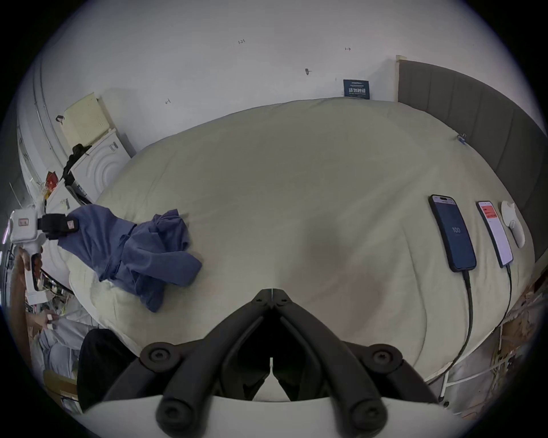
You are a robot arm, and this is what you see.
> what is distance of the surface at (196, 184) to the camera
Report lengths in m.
Maybe 0.359 metres.
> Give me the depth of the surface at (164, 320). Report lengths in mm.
The surface at (164, 320) sits about 172 millimetres away.
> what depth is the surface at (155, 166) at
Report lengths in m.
0.565 metres from the camera.
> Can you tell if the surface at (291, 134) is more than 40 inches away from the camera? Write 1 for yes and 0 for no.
0
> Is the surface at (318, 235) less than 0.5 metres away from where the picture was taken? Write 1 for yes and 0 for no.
1
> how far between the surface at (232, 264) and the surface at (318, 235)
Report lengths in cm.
Looks like 12.5 centimetres.
